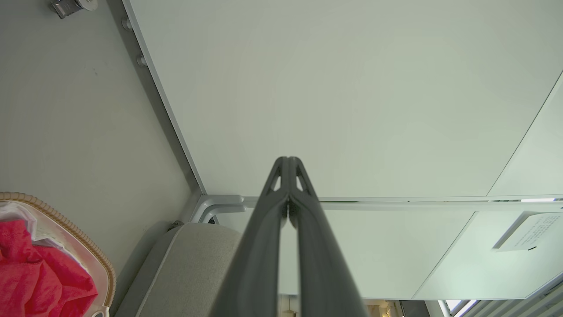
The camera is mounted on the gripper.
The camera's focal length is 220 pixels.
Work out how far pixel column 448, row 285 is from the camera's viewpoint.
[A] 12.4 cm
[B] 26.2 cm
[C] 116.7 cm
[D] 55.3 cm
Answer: [C] 116.7 cm
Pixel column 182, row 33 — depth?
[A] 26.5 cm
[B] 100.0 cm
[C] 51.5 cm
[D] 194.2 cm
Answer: [C] 51.5 cm
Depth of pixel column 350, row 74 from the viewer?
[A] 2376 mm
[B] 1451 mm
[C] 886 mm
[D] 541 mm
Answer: [D] 541 mm
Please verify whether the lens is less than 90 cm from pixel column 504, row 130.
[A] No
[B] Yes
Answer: [B] Yes
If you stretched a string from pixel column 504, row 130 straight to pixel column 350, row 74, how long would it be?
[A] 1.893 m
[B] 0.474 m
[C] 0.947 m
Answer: [B] 0.474 m
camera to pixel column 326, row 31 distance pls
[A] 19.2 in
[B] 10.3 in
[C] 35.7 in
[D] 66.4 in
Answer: [A] 19.2 in
